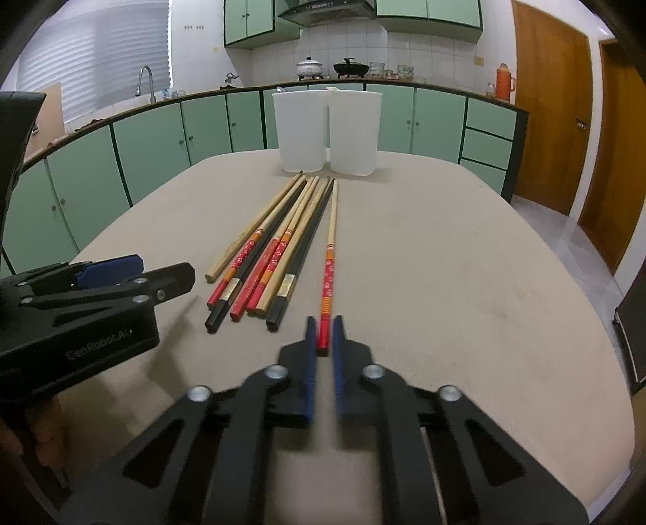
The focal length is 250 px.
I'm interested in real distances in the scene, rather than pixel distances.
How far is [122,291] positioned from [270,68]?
2937 millimetres

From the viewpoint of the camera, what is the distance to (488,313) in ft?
0.44

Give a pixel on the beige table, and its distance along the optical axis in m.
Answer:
[463,282], 0.158 m

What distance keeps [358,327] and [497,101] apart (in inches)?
72.25

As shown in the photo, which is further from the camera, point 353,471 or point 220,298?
point 220,298

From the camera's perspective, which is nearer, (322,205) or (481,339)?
(481,339)

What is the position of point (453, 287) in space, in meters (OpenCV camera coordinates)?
(0.089, 0.016, 0.155)

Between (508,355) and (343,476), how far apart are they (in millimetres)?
110

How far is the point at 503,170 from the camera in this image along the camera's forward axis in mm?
1323

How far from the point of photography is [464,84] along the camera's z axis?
4.702ft

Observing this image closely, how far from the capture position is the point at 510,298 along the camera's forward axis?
5.59 inches

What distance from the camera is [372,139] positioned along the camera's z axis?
30.6 centimetres

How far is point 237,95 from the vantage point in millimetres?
1540

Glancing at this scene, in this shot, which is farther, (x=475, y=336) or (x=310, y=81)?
(x=310, y=81)

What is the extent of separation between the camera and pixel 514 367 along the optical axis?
0.10m

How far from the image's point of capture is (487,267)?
0.17 metres

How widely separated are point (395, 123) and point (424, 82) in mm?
680

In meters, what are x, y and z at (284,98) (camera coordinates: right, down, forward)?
(-0.054, -0.223, 0.276)
